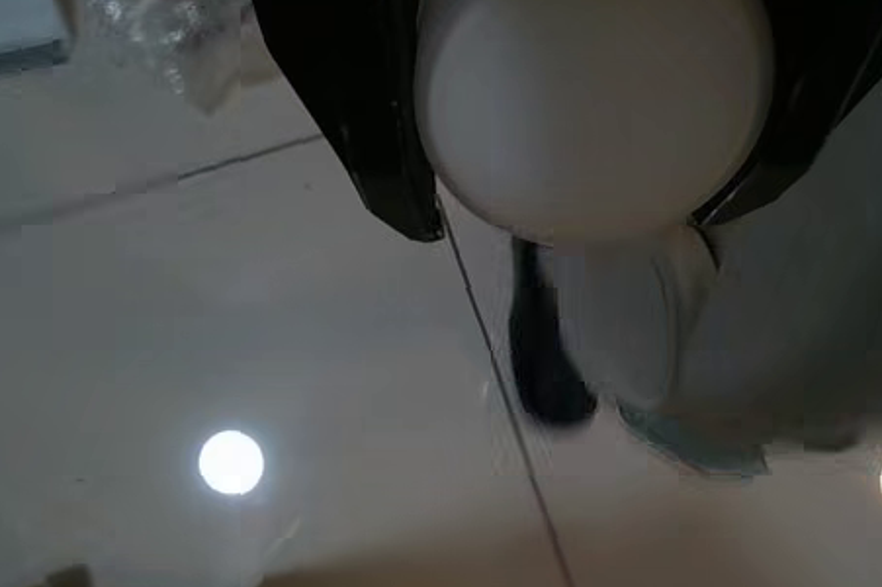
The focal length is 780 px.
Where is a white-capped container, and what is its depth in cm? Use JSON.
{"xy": [593, 65], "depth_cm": 7.2}
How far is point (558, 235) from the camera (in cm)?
8.5
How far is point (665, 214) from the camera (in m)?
0.083
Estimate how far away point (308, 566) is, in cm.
57.9
